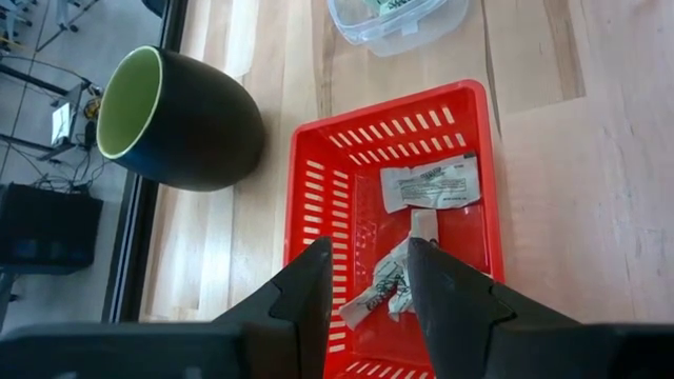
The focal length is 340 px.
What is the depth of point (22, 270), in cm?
192.3
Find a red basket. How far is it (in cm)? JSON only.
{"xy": [417, 130], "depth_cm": 19.2}
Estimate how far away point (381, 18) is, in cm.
21.5
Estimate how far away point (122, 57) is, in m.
2.581
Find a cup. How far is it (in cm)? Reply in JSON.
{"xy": [181, 130], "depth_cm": 23.0}
